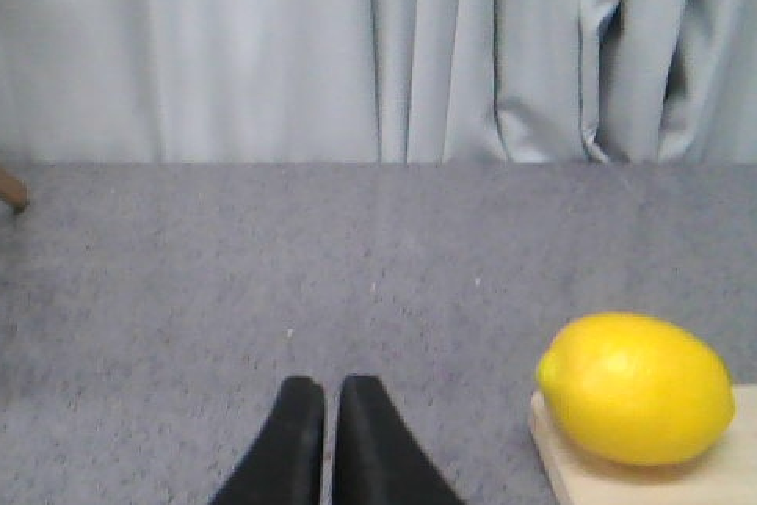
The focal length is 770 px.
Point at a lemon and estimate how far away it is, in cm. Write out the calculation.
Location: (637, 391)
Opposite edges: (603, 455), (669, 323)
Size in the image = sqrt((669 - 603)^2 + (455 - 323)^2) = 148 px
True size ≈ 6.5 cm
Distance from the camera = focal length * true size / size in the image = 770 * 6.5 / 148 = 33.8 cm
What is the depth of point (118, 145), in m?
0.695
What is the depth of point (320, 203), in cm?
63.2
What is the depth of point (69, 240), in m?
0.576
